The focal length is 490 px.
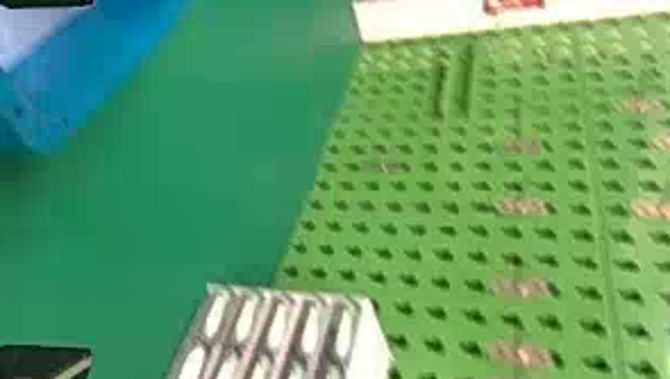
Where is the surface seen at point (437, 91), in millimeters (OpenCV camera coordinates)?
(222, -213, 1068)

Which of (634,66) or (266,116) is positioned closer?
(266,116)

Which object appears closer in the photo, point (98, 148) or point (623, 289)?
point (98, 148)

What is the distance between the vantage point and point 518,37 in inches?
44.52

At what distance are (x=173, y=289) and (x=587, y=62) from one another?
0.910 metres

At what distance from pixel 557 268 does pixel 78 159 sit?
2.070ft

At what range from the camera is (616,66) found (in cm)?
97.2

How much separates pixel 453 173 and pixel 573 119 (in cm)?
24.9

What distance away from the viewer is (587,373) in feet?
1.988

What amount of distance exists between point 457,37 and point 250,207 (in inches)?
29.10

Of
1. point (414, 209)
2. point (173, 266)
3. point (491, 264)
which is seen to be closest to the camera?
point (173, 266)

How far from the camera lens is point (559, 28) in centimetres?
111.1

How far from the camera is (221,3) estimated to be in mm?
676

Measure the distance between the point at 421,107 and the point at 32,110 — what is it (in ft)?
2.758

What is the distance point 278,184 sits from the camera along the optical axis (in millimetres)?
836

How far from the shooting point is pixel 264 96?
0.791m

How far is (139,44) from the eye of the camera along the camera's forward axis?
39.1cm

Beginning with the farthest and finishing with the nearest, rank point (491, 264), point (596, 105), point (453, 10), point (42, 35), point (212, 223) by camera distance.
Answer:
point (453, 10) > point (596, 105) > point (491, 264) > point (212, 223) > point (42, 35)

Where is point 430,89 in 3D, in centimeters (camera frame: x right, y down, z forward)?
(21.0, -22.1, 108.2)

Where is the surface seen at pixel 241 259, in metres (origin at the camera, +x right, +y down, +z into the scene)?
(-0.138, 0.104, 0.729)

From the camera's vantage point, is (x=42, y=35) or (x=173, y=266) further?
(x=173, y=266)

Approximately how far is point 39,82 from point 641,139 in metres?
0.877

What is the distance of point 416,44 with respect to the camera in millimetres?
1230
